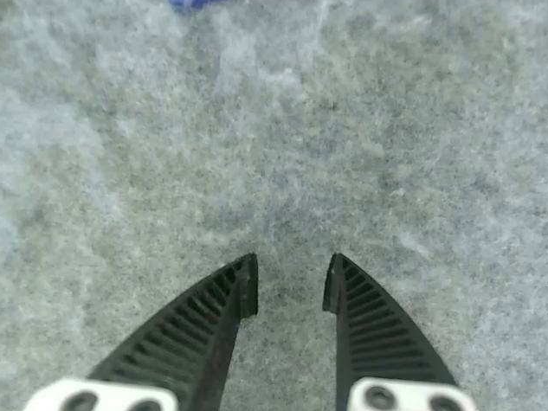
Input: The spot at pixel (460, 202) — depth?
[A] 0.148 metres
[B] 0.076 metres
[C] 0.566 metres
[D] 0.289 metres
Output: A
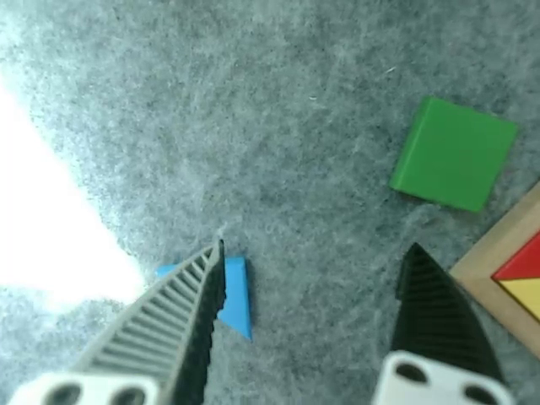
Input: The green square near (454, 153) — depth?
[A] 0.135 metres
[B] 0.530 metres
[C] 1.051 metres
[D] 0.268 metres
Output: A
